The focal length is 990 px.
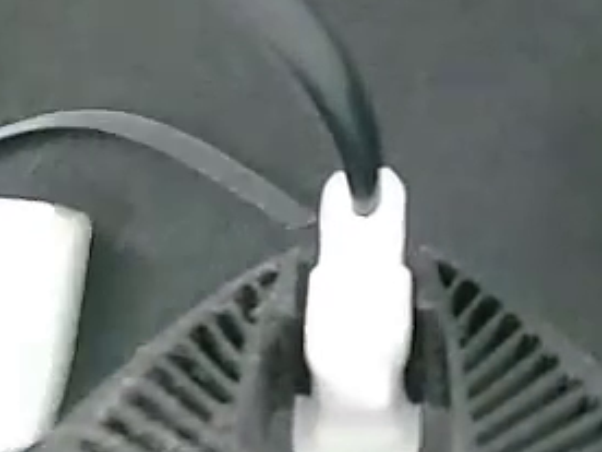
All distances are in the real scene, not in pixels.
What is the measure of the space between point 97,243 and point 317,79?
0.135 m

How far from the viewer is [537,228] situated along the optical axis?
20.4cm

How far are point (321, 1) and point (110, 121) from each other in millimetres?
56

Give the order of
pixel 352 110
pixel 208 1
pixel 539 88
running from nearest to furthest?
pixel 352 110
pixel 539 88
pixel 208 1

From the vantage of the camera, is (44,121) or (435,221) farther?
(44,121)

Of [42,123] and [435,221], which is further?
[42,123]

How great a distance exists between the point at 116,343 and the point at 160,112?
52 mm

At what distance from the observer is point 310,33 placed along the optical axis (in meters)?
0.101

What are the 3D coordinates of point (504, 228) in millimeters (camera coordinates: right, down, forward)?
(43, 1, 206)

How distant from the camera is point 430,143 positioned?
0.213 meters

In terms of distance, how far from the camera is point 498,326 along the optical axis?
11.3 centimetres

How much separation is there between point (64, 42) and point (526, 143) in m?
0.111

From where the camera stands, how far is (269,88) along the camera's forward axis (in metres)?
0.225

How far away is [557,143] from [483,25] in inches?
1.25

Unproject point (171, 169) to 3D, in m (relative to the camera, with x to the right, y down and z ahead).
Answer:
(-0.029, -0.013, 0.227)

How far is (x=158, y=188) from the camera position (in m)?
0.227

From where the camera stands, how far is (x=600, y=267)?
199mm

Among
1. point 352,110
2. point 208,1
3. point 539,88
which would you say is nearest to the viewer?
point 352,110

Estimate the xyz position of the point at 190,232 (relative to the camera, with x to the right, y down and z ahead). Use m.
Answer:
(-0.024, 0.001, 0.223)

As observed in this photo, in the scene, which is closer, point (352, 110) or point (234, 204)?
point (352, 110)

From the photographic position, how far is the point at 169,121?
0.229m

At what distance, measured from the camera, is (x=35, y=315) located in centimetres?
21.0

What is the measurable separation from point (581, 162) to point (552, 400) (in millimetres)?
112
